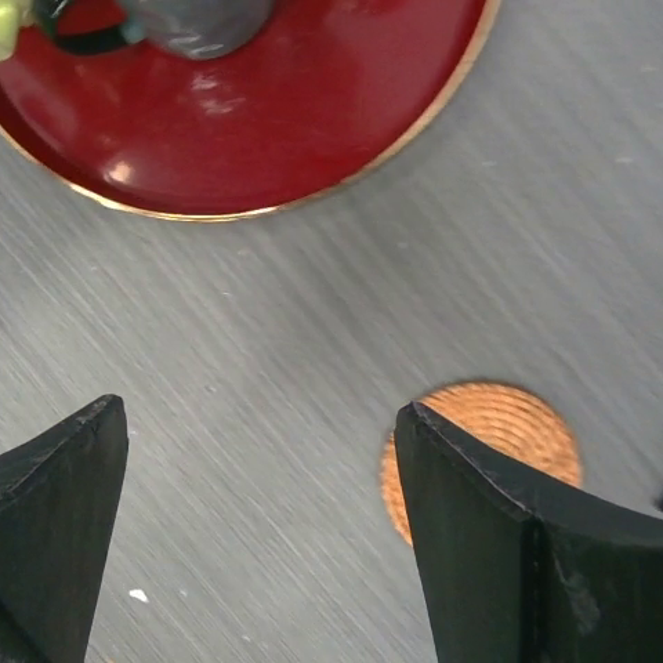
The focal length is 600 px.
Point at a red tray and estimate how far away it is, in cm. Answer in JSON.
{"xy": [216, 138], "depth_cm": 32.6}
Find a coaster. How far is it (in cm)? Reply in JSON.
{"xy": [500, 413], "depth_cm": 32.4}
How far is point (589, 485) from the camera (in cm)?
32.7
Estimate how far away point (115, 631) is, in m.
0.354
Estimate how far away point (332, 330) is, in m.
0.333
